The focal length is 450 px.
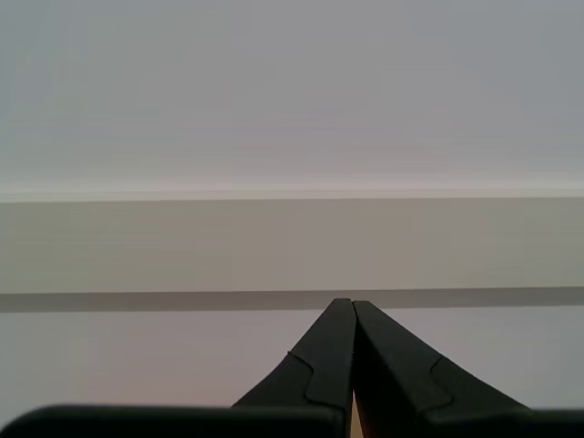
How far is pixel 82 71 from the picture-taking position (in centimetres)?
38.4

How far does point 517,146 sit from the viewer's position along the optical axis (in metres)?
0.392

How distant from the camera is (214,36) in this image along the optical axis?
1.208 ft

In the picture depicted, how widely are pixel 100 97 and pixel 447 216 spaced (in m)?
0.326

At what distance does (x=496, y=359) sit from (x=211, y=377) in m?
0.318

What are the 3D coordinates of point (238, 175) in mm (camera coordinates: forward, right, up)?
(413, -49, 39)

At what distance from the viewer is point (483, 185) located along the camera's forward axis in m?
0.405

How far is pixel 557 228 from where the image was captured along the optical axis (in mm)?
409

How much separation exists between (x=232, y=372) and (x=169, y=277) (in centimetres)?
13.5

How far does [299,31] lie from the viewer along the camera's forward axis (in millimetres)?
363

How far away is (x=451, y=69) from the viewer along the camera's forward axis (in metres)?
0.370

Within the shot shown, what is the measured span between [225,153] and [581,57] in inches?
12.15

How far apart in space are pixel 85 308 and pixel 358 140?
1.083 ft

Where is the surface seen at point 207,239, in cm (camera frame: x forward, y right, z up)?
(43.3, -8.1, -2.0)

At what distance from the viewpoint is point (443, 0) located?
34.9cm

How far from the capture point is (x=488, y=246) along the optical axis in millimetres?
421

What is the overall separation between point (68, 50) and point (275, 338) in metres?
0.331

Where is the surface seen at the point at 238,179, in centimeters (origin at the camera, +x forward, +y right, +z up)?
(41.5, -4.9, 3.6)
